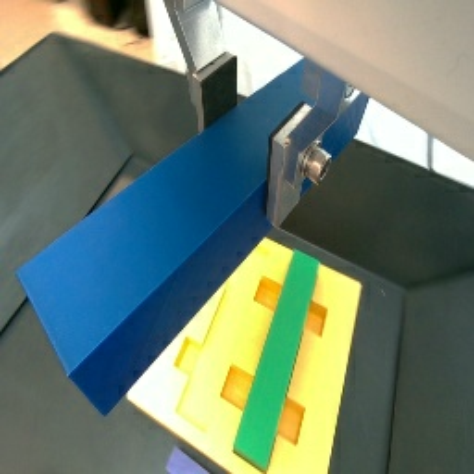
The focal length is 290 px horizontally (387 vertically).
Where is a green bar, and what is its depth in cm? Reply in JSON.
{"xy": [258, 432], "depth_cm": 29.7}
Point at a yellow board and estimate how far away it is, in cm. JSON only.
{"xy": [199, 389], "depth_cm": 35.1}
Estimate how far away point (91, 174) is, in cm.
52.8
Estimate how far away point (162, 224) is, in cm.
11.7
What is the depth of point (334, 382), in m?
0.343
